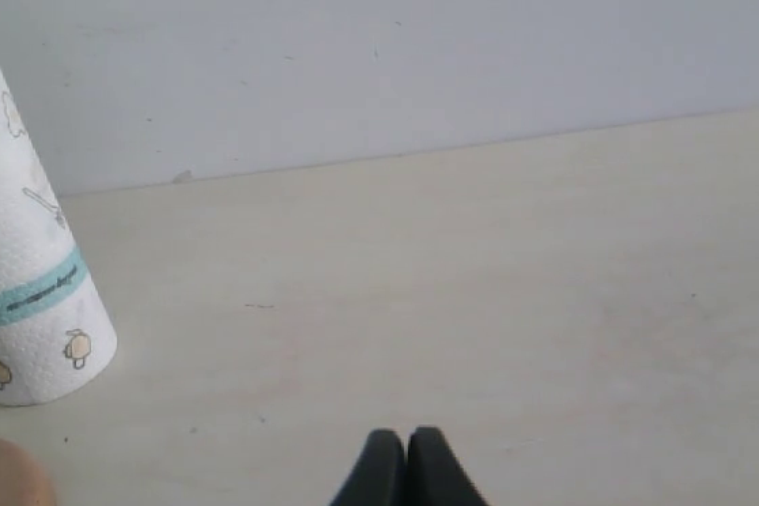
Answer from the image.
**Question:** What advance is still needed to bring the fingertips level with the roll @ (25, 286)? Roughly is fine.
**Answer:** 10 inches

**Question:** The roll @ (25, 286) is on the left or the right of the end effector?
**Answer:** left

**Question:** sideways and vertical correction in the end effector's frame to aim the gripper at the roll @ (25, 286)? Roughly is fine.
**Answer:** 8 inches left / 2 inches down

